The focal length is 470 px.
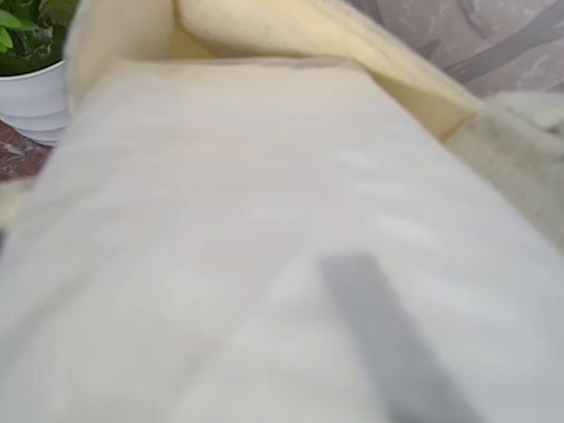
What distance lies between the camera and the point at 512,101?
95 millimetres

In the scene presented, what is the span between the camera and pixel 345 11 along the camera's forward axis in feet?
0.336

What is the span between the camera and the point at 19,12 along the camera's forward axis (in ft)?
0.953

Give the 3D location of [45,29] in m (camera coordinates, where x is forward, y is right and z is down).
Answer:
(0.317, -0.172, -0.123)

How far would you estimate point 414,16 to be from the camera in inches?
14.56

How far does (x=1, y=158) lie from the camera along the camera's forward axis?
1.309ft

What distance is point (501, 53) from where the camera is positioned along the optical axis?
0.367 metres

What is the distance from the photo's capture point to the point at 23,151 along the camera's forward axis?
404mm

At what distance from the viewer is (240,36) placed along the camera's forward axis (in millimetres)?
111

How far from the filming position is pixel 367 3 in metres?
0.376
